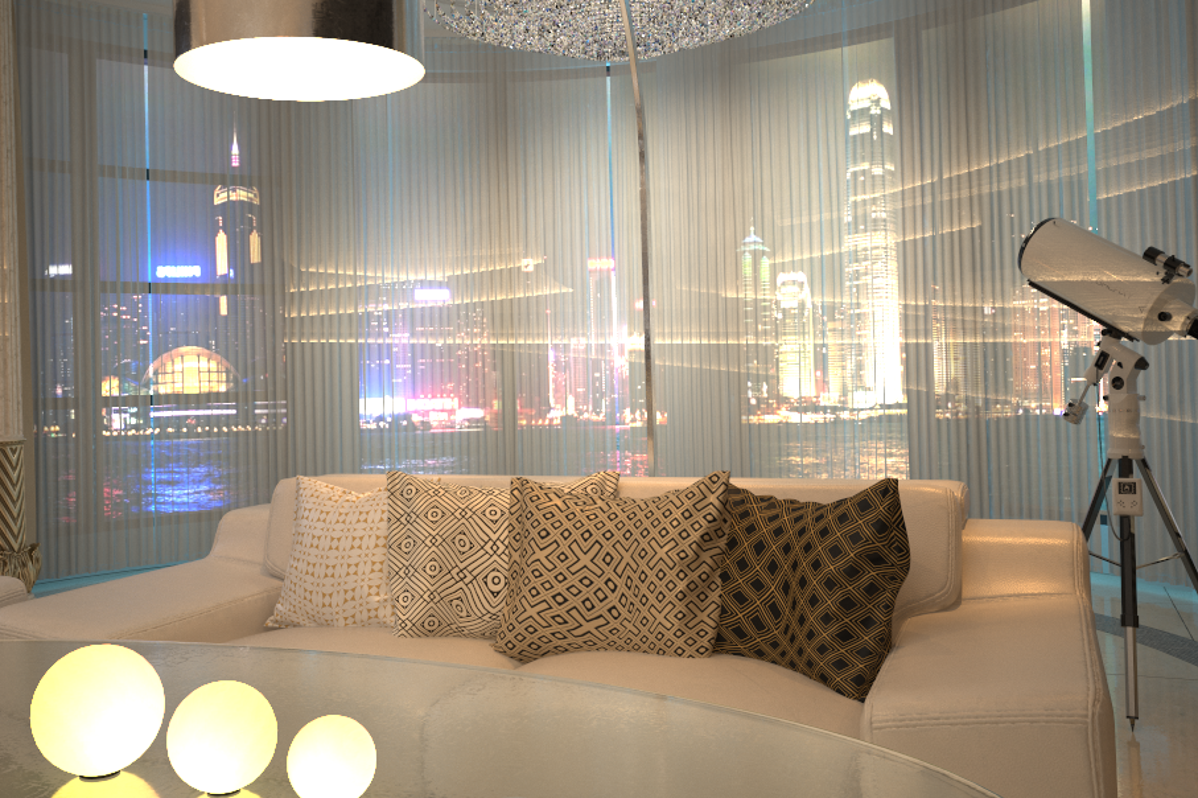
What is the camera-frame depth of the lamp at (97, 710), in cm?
133.5
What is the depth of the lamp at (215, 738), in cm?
126.6
